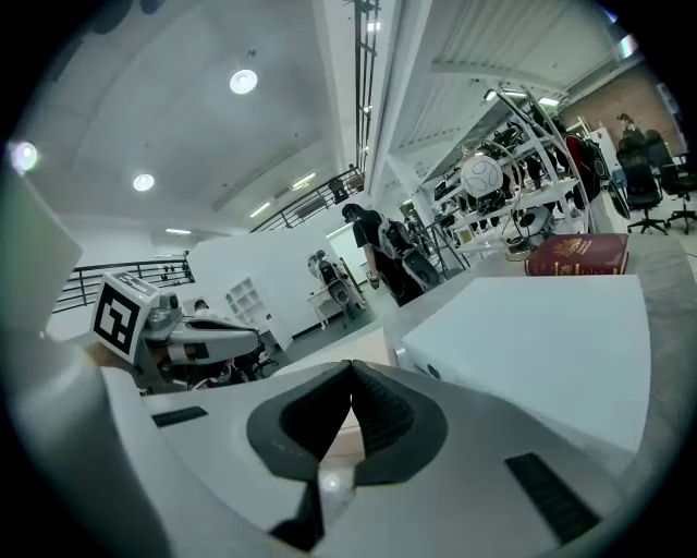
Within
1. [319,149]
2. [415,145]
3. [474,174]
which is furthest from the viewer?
[319,149]

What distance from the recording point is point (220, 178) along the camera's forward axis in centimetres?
433.5

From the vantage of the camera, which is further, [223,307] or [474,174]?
[223,307]

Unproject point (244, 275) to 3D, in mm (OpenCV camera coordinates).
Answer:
(-2699, -115, 3712)

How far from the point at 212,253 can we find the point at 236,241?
891 millimetres

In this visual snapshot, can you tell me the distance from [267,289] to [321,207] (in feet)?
11.093

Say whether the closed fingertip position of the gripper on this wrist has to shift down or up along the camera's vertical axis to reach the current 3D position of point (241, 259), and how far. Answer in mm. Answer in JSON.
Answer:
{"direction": "up", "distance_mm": 555}

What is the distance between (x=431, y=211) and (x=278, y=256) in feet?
11.149

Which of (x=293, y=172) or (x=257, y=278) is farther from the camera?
(x=293, y=172)

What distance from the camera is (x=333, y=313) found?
3.774 metres

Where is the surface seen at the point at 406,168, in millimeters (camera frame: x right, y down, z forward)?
(988, -1990, 2518)

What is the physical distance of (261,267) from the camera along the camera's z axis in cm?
371.4

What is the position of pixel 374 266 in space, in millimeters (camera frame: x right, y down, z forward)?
(225, -132, 1608)

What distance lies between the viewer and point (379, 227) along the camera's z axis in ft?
5.135

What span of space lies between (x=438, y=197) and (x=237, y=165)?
6.331 m

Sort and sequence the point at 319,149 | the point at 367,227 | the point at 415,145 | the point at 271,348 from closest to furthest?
the point at 367,227
the point at 415,145
the point at 271,348
the point at 319,149

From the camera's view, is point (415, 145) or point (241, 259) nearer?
point (415, 145)

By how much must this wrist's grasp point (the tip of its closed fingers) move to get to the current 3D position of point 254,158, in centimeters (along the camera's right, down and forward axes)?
(-344.1, -435.9, 442.2)

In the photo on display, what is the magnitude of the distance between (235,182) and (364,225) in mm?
6542

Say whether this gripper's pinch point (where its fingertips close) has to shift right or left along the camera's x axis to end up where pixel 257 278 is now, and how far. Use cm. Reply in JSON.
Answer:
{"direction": "left", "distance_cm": 231.3}

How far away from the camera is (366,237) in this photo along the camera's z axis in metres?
1.586

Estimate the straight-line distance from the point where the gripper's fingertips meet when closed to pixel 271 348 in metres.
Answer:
4.332

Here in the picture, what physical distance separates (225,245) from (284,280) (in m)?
1.925

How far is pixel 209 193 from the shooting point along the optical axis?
456.2cm

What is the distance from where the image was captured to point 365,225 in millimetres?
1600

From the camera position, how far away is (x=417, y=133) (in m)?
2.594

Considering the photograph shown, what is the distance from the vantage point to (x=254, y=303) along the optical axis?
3.654m
